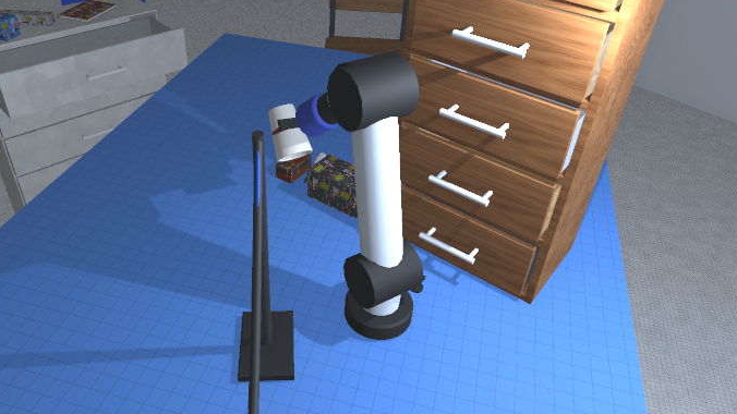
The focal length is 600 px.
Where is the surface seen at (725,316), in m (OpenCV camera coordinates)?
(1.393, 0.428, 2.410)

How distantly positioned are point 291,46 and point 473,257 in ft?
3.570

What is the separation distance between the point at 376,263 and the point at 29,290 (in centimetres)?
59.6

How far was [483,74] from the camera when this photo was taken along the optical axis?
89.9 centimetres

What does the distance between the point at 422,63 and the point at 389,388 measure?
1.639 feet

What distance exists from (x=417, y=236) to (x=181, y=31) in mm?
1521

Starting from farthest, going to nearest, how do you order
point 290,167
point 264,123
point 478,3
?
point 264,123, point 290,167, point 478,3

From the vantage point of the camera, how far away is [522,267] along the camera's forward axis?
1.012 metres

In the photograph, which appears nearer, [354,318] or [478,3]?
[478,3]

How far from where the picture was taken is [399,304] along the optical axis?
984 mm

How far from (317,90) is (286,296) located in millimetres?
778

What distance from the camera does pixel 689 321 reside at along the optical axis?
2371 millimetres

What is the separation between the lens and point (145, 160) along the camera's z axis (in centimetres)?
131.7

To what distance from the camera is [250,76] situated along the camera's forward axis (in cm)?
168.2

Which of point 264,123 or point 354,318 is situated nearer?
point 354,318

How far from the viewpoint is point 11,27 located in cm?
200.4

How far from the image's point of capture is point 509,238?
1003 mm

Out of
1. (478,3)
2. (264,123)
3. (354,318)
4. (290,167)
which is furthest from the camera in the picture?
(264,123)

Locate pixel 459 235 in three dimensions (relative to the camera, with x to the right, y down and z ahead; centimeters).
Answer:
(16.0, 5.1, 106.3)

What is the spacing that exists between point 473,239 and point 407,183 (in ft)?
0.513

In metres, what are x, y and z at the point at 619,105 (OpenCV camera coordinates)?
(0.394, -0.160, 0.957)

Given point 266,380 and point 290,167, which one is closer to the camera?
point 266,380

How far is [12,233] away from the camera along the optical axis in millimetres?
1096
